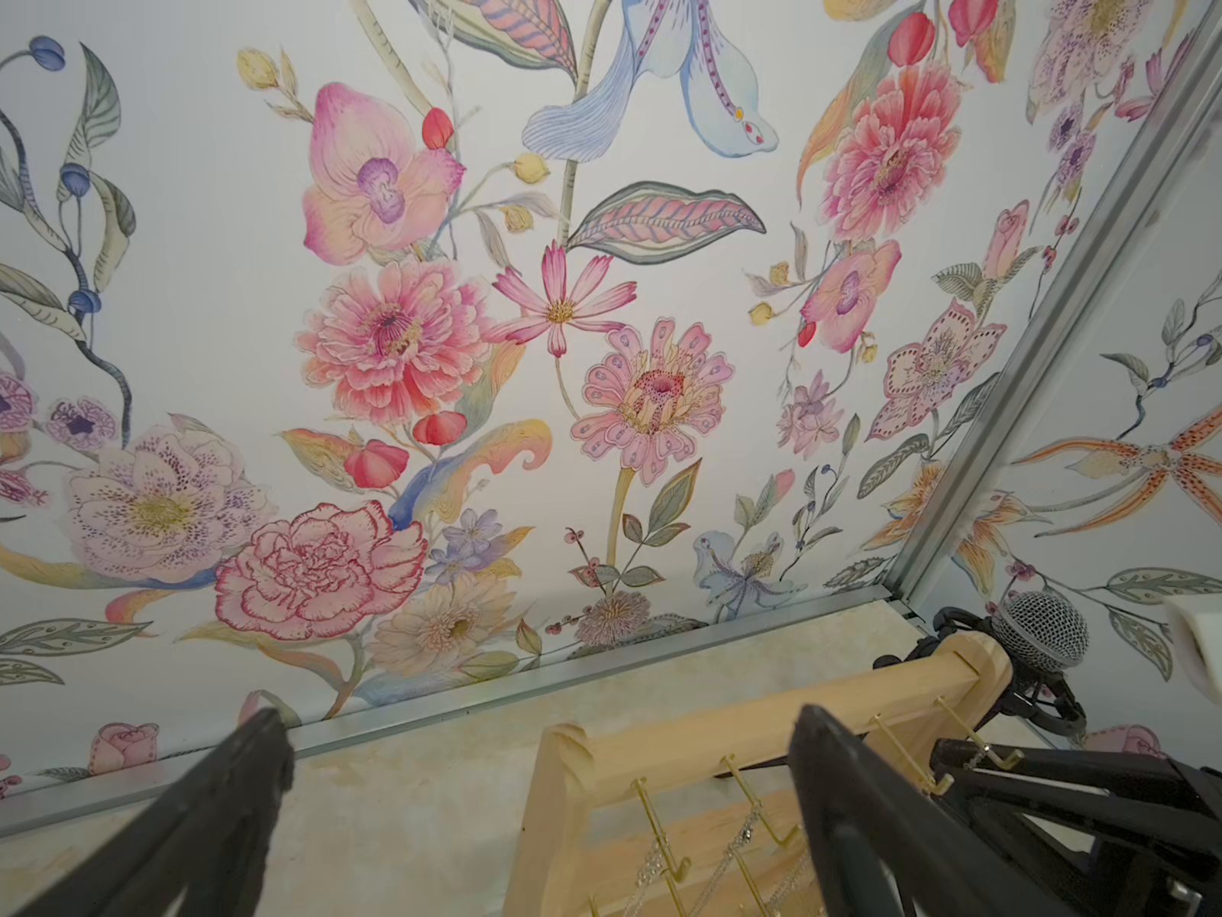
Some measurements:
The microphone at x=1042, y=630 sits 35.9cm from the camera.
